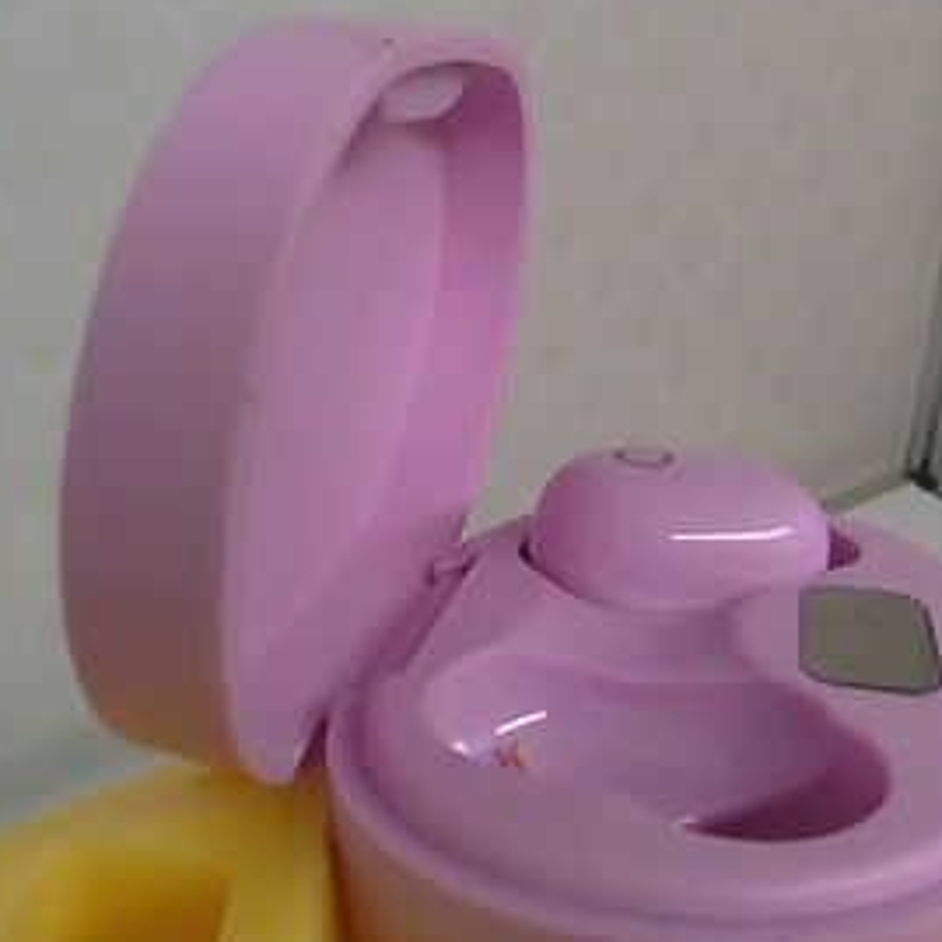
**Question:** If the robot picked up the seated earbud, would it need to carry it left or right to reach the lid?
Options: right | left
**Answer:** left

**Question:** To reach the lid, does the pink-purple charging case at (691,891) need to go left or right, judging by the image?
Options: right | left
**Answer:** left

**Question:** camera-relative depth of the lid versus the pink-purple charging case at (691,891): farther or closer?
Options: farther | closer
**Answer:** farther

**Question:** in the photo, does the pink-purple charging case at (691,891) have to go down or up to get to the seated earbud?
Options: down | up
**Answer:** up

